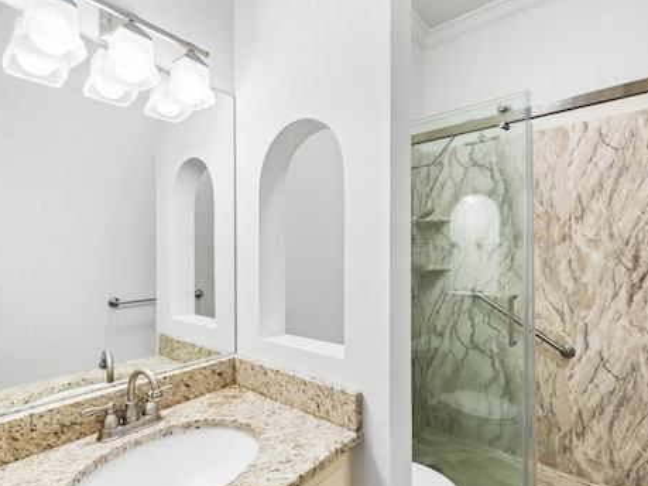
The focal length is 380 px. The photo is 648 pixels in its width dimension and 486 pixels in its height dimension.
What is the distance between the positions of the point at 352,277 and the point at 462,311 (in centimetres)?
111

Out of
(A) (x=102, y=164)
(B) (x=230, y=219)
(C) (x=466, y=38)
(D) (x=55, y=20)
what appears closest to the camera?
(D) (x=55, y=20)

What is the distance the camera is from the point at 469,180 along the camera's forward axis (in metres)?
1.91

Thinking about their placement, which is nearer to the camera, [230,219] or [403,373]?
[403,373]

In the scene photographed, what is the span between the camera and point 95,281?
1.14 metres

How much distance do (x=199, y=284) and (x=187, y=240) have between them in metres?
0.17

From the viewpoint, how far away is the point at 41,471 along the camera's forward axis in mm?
844

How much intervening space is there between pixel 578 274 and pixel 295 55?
1.89 metres

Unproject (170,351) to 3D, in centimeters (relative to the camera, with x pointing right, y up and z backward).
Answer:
(-52, -37, -129)

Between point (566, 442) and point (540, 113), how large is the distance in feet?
6.16

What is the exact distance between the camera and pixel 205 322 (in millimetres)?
1384

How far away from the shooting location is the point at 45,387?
1.01 meters

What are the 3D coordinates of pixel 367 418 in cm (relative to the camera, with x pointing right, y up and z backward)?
(12, -50, -105)

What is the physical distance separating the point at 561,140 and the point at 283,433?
2.15 m

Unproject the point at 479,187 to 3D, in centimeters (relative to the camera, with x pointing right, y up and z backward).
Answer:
(77, 27, -187)

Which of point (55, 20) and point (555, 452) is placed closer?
point (55, 20)

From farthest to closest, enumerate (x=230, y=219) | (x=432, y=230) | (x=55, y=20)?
(x=432, y=230), (x=230, y=219), (x=55, y=20)

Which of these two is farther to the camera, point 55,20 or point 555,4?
point 555,4

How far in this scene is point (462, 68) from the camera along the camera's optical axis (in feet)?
8.18

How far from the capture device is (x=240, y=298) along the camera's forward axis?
1401mm

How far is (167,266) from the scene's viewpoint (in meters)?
1.32

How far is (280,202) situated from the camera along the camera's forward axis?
141 cm

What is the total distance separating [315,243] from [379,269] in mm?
1377
